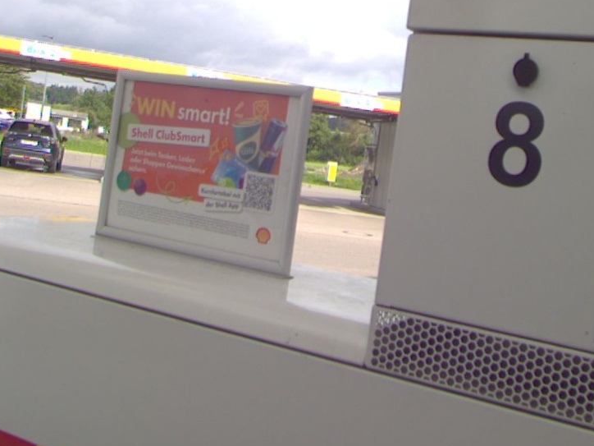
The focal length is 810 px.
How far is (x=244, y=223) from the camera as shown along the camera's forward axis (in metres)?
18.6

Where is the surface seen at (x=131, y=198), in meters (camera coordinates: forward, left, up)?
(21.20, 4.30, 0.65)

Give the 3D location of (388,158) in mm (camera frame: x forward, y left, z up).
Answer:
(28835, -3278, 2227)

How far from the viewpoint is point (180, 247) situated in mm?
13649

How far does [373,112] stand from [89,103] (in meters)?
29.0

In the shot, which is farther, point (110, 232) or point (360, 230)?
point (360, 230)

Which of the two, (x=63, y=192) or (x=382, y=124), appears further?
(x=382, y=124)

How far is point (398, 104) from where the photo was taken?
25.9 metres

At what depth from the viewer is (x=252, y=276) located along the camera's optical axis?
11539mm

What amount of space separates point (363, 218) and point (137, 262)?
14.1m

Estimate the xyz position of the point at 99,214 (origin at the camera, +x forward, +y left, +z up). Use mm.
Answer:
(16372, 3954, 173)

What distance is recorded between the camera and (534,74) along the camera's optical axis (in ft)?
104

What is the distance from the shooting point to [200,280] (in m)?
9.27

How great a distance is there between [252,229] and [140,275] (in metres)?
8.70

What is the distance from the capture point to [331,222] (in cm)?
2288

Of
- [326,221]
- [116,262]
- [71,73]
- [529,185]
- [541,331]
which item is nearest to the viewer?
[541,331]

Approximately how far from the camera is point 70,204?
683 inches

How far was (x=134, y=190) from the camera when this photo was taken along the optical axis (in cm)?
2311

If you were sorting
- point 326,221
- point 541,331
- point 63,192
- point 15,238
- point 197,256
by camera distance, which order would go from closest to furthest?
1. point 541,331
2. point 15,238
3. point 197,256
4. point 63,192
5. point 326,221

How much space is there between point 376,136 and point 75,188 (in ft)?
46.3

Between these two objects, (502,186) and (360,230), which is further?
(502,186)

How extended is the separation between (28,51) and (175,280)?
53.9ft

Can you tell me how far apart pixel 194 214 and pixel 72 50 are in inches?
306
